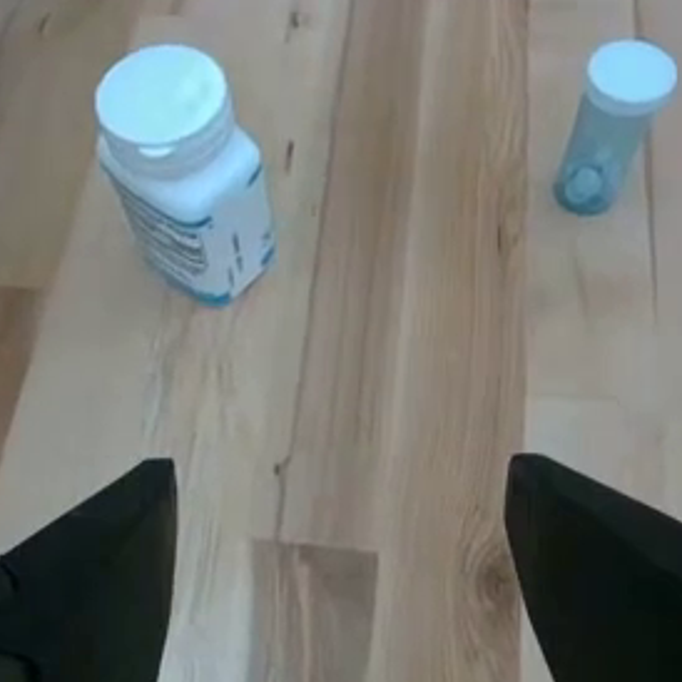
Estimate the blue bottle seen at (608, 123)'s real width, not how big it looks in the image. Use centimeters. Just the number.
2.3
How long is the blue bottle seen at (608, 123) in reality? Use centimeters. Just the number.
6.4
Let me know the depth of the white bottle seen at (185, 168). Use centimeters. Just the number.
23.5
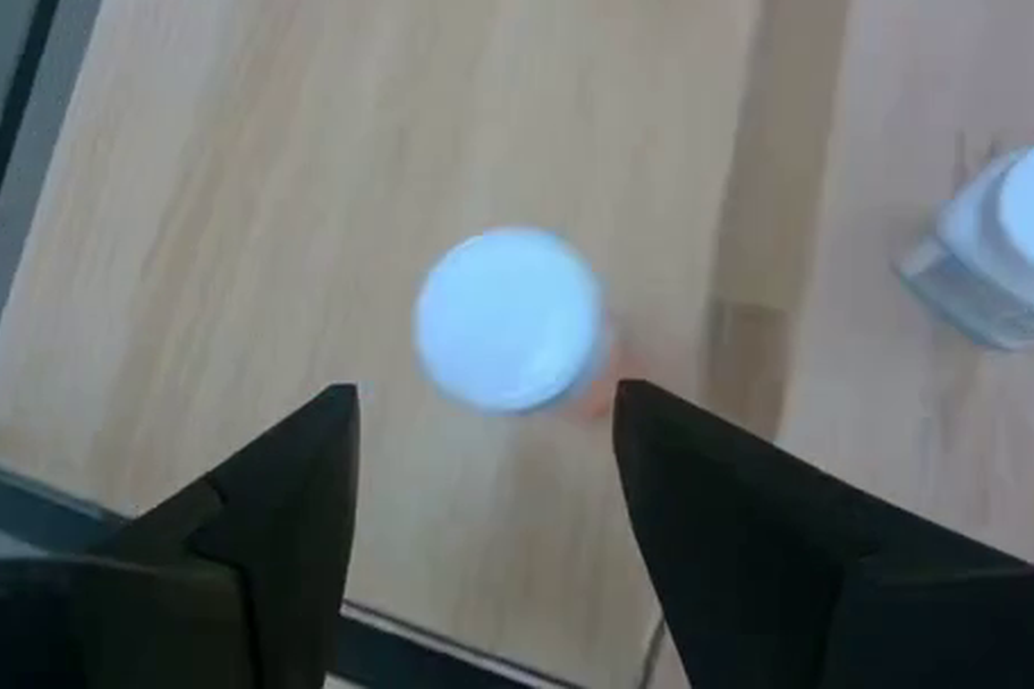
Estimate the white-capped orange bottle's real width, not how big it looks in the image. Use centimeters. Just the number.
2.8
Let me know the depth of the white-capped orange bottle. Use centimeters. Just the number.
10.3
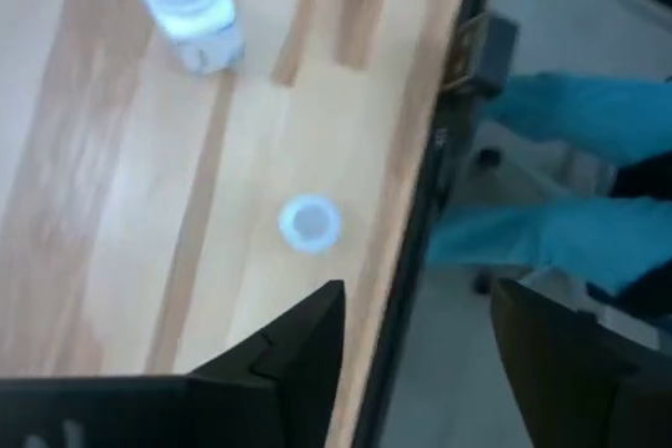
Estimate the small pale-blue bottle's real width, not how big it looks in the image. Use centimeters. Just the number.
4.1
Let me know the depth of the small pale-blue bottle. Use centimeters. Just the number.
27.1
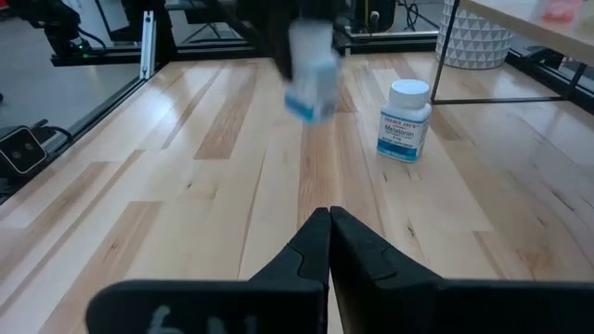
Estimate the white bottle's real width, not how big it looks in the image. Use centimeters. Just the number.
5.3
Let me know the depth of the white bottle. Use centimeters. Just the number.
32.0
